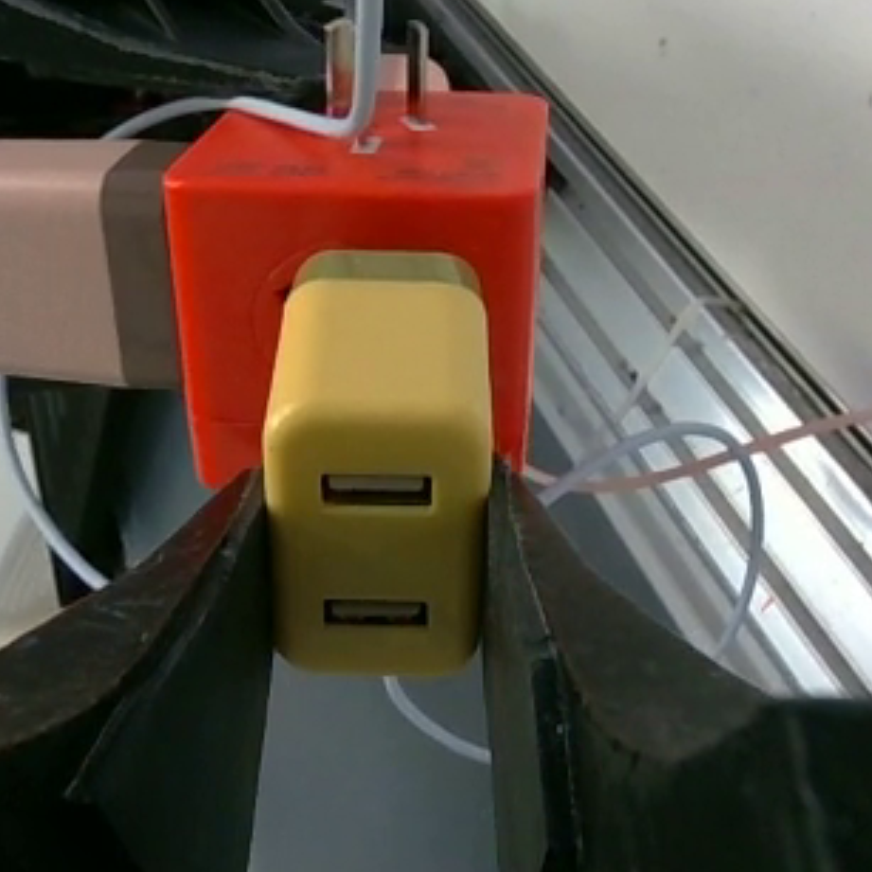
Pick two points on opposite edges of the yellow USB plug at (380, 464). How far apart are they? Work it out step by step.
Physical span ≈ 2.5 cm
Opposite edges: (265, 464), (489, 464)
Span in the image = 489 − 265 = 224 px
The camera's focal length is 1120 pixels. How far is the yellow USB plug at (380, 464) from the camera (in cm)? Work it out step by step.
Depth = focal length × physical span / span in the image = 1120 × 2.5 / 224 = 12.5 cm
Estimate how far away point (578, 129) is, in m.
0.48
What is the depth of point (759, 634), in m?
0.37
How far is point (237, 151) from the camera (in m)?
0.17
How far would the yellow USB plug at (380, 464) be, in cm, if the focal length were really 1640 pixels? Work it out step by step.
Depth = focal length × physical span / span in the image = 1640 × 2.5 / 224 = 18.3 cm
